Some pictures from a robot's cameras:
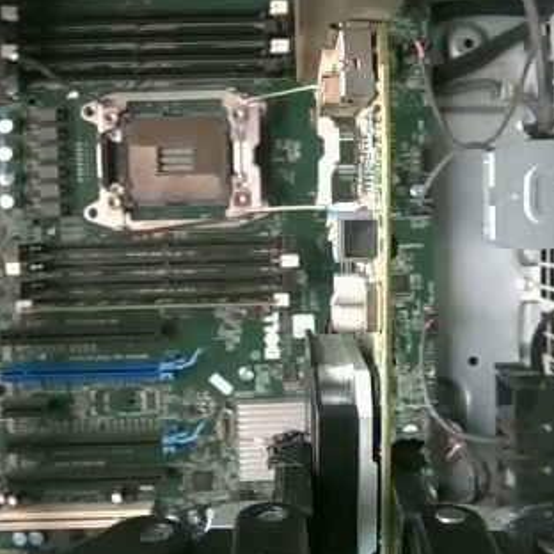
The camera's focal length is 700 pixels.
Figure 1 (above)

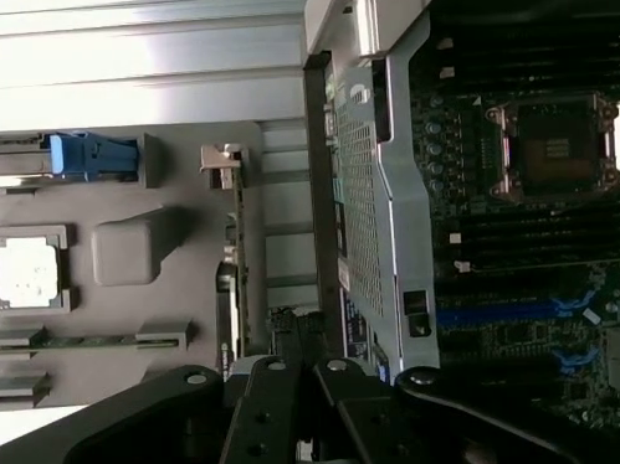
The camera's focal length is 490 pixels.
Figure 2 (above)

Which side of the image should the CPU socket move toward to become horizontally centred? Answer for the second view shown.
Left.

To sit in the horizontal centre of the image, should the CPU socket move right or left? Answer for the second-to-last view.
Right.

